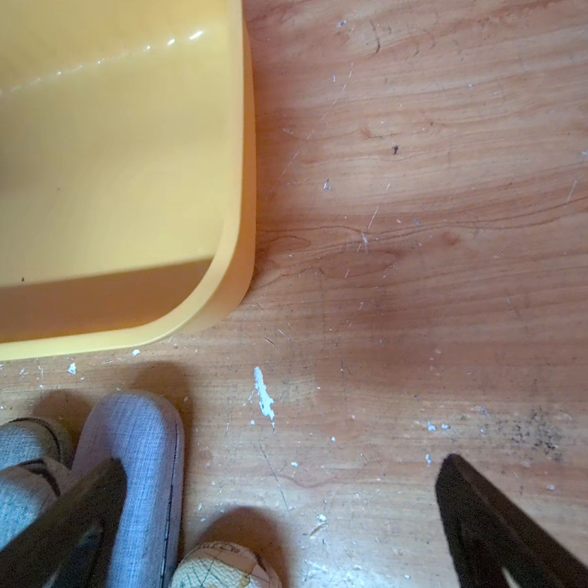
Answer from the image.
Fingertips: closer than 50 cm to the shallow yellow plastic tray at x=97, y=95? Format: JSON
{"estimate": true}

